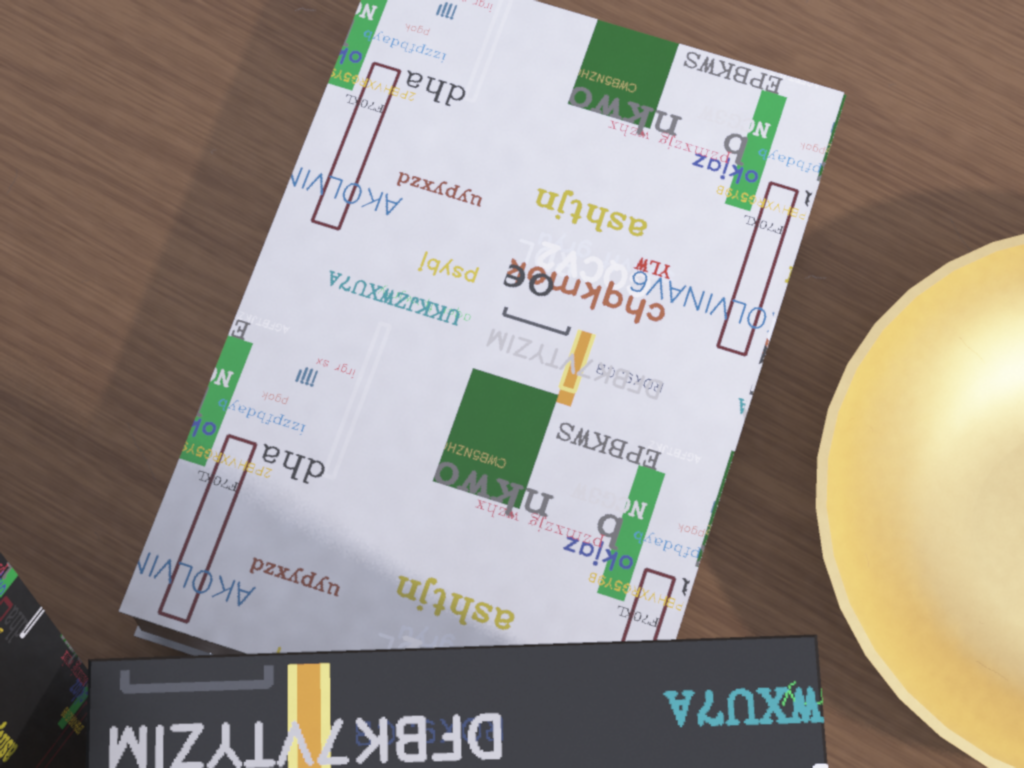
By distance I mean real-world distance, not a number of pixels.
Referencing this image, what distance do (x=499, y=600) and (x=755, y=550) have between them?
0.281 feet

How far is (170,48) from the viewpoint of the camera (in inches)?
30.00

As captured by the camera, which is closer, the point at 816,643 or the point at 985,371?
the point at 816,643

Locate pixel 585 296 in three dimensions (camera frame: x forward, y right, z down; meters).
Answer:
(0.701, 0.022, -0.026)

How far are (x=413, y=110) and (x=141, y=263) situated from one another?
0.322ft

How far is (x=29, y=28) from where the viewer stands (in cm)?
76.4

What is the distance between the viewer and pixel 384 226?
0.71m

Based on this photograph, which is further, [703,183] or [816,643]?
[703,183]

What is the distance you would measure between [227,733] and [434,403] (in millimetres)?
218

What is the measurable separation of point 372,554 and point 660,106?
0.17 m

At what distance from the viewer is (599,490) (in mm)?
682

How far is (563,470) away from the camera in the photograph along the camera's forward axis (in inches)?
26.91

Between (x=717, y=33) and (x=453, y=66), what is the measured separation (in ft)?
0.31

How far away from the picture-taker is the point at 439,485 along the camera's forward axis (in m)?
0.68

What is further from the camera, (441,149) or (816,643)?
(441,149)

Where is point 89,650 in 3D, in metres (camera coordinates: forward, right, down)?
(0.696, -0.124, 0.078)

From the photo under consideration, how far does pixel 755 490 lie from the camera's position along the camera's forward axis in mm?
714

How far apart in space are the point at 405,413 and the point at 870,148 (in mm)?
178

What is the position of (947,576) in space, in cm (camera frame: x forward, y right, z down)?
(70.1, 12.9, 5.7)

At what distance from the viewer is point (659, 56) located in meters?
0.73

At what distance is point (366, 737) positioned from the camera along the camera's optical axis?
1.592 feet
